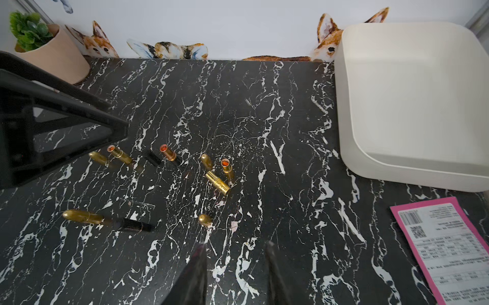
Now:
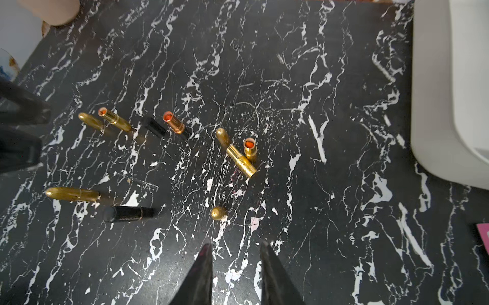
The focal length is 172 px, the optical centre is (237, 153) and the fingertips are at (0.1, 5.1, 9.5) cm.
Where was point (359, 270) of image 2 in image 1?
[315, 252]
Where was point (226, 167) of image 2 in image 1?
[210, 184]
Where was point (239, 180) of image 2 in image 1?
[220, 194]
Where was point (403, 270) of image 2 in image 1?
[346, 247]
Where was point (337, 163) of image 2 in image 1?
[293, 173]
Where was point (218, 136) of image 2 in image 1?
[202, 161]
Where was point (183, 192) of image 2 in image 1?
[176, 207]
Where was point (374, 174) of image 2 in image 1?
[319, 179]
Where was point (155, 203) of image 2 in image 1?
[152, 220]
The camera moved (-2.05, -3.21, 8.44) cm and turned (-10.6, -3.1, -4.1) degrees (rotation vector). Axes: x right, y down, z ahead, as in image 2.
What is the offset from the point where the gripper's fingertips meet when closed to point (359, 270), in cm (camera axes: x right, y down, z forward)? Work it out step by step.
In image 1: (315, 252)
Lens distortion: small
Corrected for the turn = (315, 252) rotated by (10.6, 3.1, 4.1) degrees = (313, 220)
Parallax in y = 220 - 270 = -50 px
Pixels from centre = 220 - 153 = 67 px
Depth = (focal length × move down - pixels from centre × move ahead) / parallax = (172 × (-3.21) - 67 × 8.44) / (-50) = (-552.12 - 565.48) / (-50) = -1117.6 / (-50) = 22.4 cm
Right of the camera ≈ 16.0 cm
Down from the camera ≈ 14.2 cm
From the fingertips = (right, down, depth) - fingertips = (16.0, 14.2, 22.4) - (0.1, 5.1, 9.5) = (15.9, 9.1, 12.9) cm
Would closing now pinch that exact spot? no
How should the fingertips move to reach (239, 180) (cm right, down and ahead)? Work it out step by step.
In image 1: (220, 194)
Lens distortion: small, but non-square pixels can throw off triangulation
Depth by eye ≈ 28.0 cm
Right of the camera ≈ 0.3 cm
Down from the camera ≈ 4.1 cm
From the fingertips = (right, down, depth) - fingertips = (0.3, 4.1, 28.0) - (0.1, 5.1, 9.5) = (0.2, -1.0, 18.5) cm
Would closing now pinch that exact spot? no
